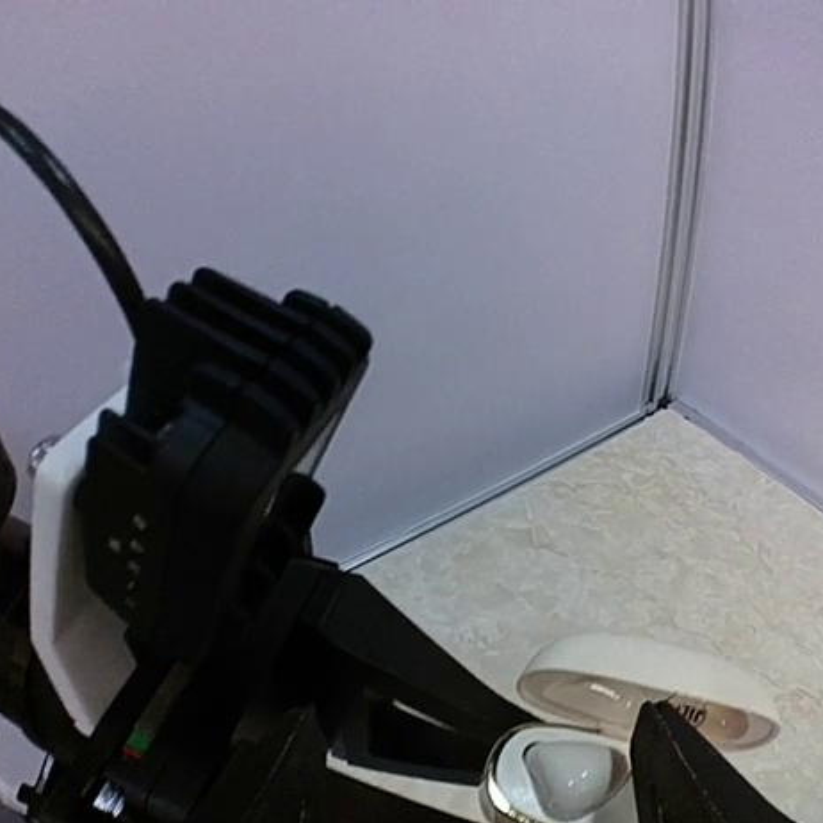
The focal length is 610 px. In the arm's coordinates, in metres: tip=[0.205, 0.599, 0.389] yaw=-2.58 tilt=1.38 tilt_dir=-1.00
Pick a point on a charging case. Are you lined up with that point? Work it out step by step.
Charging case: at (594, 681)
Going straight down, the gripper lands at: (482, 768)
Error right in the image ~ 0.021 m
Error up in the image ~ 0.011 m
Image right, in the arm's axes = (cos(yaw), sin(yaw)) = (cos(-2.58), sin(-2.58)) = (-0.846, -0.533)
Image up, in the arm's axes = (-sin(yaw), cos(yaw)) = (0.533, -0.846)
Move = error right * image right + error up * image up = 0.021 * (-0.846, -0.533) + 0.011 * (0.533, -0.846) = (-0.012, -0.020) m
Target = tip + move = (0.205, 0.599) + (-0.012, -0.020) = (0.193, 0.579) m
Length of the move = sqrt((-0.012)**2 + (-0.020)**2) = 0.023 m
Lined up (within 0.02 m)? 0.023 >= 0.02, so no
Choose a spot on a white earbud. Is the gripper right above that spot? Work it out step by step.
White earbud: at (578, 775)
Going straight down, the gripper lands at: (482, 768)
Error right in the image ~ 0.018 m
Error up in the image ~ -0.003 m
Image right, in the arm's axes = (cos(yaw), sin(yaw)) = (cos(-2.58), sin(-2.58)) = (-0.846, -0.533)
Image up, in the arm's axes = (-sin(yaw), cos(yaw)) = (0.533, -0.846)
Move = error right * image right + error up * image up = 0.018 * (-0.846, -0.533) + (-0.003) * (0.533, -0.846) = (-0.017, -0.007) m
Target = tip + move = (0.205, 0.599) + (-0.017, -0.007) = (0.188, 0.592) m
Length of the move = sqrt((-0.017)**2 + (-0.007)**2) = 0.018 m
Lined up (within 0.02 m)? 0.018 < 0.02, so yes
